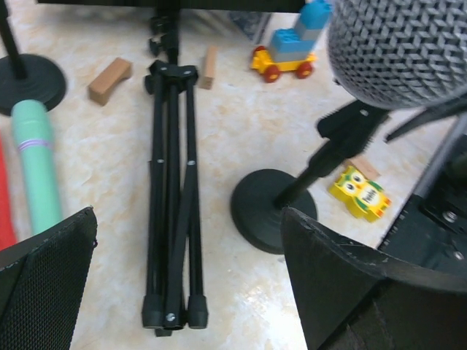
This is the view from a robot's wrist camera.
width of the owl toy: 6.9cm.
the owl toy at (x=356, y=191)–the mint-green microphone at (x=31, y=127) distance: 40.8cm.
the owl toy z-depth: 41.0cm.
